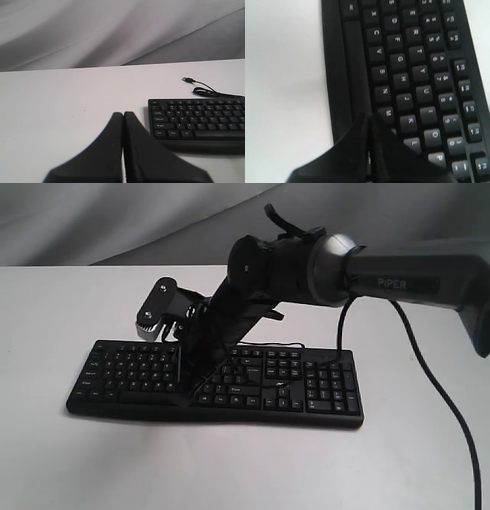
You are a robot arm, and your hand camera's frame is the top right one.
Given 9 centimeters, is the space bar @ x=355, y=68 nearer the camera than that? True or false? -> false
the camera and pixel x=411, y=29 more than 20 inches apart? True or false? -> false
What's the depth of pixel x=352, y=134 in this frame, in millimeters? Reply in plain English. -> The z-distance from the camera to pixel x=352, y=134 is 88 millimeters.
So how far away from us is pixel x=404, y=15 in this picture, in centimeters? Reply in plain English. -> Pixel x=404, y=15 lies at roughly 18.4 centimeters from the camera.
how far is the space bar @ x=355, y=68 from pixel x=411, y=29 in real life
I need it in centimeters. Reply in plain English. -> The distance of pixel x=411, y=29 from the space bar @ x=355, y=68 is about 6.6 centimeters.
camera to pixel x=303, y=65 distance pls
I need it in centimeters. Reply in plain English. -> The estimated depth of pixel x=303, y=65 from the camera is 18.9 centimeters.
